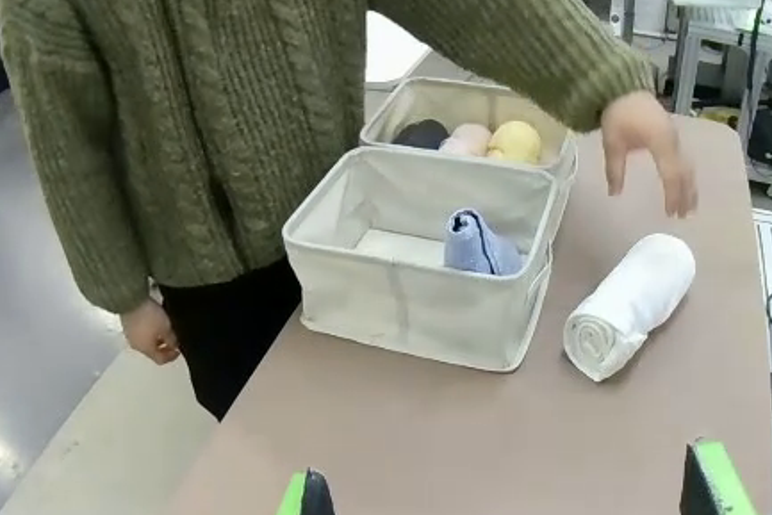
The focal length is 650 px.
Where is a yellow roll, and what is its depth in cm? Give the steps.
Pixel: (516, 143)
Edge pixels: (493, 138), (541, 144)
Size in pixels = sqrt((541 - 493)^2 + (144 - 138)^2) = 48 px
True size ≈ 7.5 cm
Distance = focal length * true size / size in pixels = 650 * 7.5 / 48 = 101.6 cm
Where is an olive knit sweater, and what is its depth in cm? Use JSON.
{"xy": [182, 9], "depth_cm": 58.0}
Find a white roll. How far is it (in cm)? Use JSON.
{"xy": [642, 291], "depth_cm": 71.0}
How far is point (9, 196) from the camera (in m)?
2.797
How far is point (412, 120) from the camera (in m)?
1.027
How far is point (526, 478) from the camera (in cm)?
62.4
